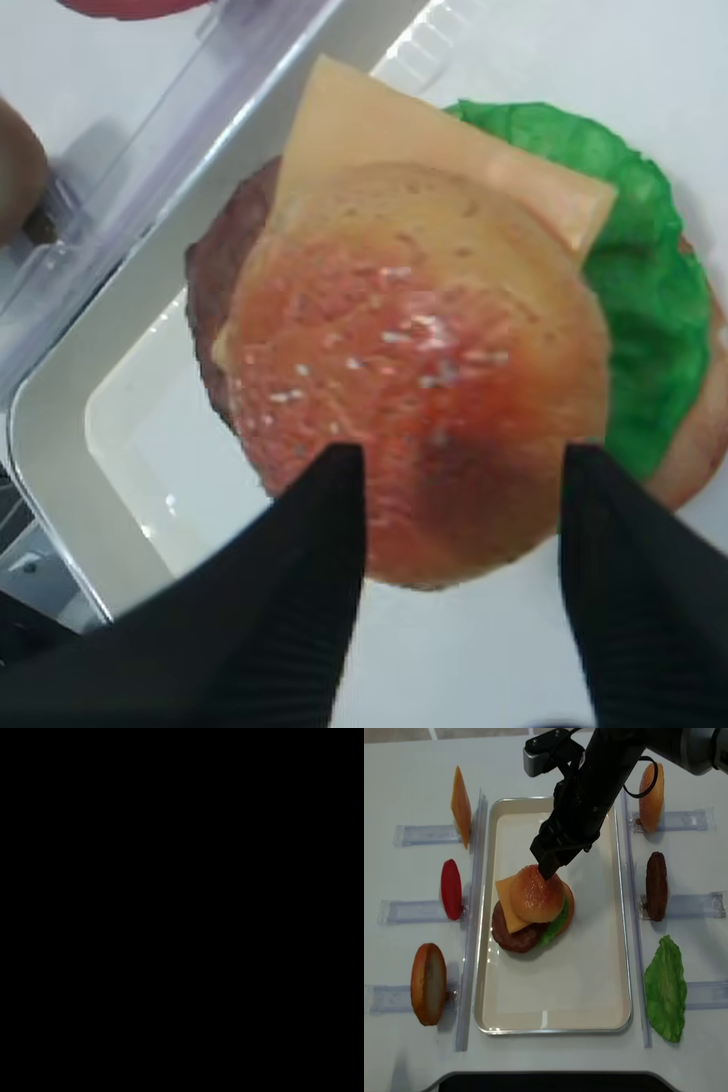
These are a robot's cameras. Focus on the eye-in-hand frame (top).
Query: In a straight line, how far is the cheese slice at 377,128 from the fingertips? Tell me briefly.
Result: The distance from the fingertips to the cheese slice at 377,128 is 9.3cm.
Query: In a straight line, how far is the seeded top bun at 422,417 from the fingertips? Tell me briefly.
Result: The distance from the fingertips to the seeded top bun at 422,417 is 1.4cm.
